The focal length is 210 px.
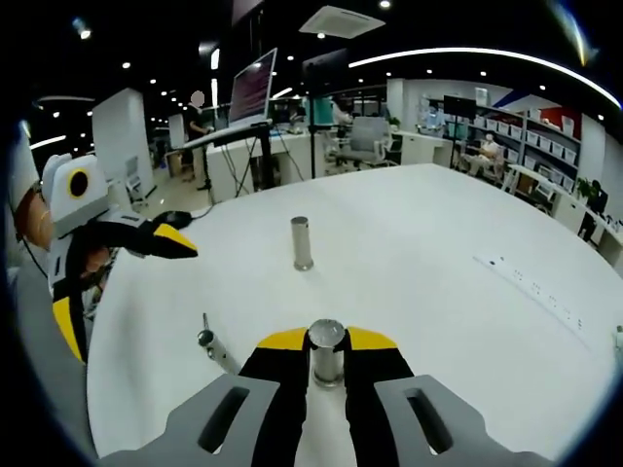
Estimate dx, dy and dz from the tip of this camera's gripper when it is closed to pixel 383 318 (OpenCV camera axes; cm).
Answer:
(5.6, 1.7, 6.0)

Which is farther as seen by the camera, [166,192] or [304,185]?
[166,192]

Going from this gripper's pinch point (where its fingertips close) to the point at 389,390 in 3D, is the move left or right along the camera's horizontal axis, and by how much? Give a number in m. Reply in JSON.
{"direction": "right", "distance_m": 0.017}

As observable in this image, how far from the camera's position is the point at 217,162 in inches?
63.60

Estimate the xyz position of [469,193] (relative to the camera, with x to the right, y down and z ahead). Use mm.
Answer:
(461, -140, 513)

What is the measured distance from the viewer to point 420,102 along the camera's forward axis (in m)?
4.21

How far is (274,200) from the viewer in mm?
445

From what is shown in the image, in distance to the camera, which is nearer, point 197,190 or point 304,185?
point 304,185

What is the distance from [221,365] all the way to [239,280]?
0.13 meters

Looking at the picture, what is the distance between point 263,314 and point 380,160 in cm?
243.3

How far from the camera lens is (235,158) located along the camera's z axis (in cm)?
165.9

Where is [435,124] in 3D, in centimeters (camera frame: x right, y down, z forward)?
(242.9, -242.8, 342.1)

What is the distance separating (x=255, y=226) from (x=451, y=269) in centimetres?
31.7

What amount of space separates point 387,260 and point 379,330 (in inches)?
4.33

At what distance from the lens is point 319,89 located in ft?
4.89

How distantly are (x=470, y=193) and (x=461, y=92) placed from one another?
517.4cm

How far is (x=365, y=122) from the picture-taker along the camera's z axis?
246.5cm

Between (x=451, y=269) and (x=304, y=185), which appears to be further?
(x=304, y=185)

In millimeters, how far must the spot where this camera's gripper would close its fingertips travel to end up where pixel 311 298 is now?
88

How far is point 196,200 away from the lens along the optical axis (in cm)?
262.3

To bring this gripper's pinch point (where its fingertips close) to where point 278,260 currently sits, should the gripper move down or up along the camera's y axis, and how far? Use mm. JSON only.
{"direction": "up", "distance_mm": 32}

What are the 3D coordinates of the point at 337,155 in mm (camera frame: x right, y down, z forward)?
(203, -1065, 2504)

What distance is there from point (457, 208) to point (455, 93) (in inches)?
212.74

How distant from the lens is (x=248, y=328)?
0.584 feet

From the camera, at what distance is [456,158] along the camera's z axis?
332.2 cm

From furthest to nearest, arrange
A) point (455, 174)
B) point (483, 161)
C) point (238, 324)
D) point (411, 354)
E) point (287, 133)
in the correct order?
point (483, 161)
point (287, 133)
point (455, 174)
point (238, 324)
point (411, 354)

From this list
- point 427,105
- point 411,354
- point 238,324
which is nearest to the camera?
point 411,354
